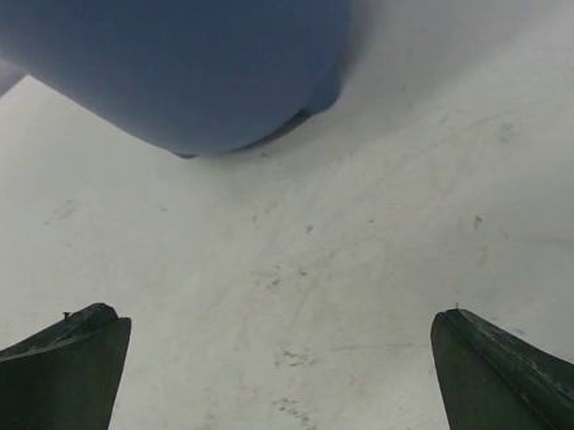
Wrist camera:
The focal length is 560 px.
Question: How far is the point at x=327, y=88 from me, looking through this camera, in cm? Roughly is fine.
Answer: Roughly 39 cm

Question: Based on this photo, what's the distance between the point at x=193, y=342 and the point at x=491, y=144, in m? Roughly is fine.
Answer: Roughly 0.23 m

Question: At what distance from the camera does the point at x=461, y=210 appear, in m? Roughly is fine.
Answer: Roughly 0.32 m

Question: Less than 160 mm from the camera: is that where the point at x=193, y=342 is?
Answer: No

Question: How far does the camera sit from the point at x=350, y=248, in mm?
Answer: Roughly 350 mm

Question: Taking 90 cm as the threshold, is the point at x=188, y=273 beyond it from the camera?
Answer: No

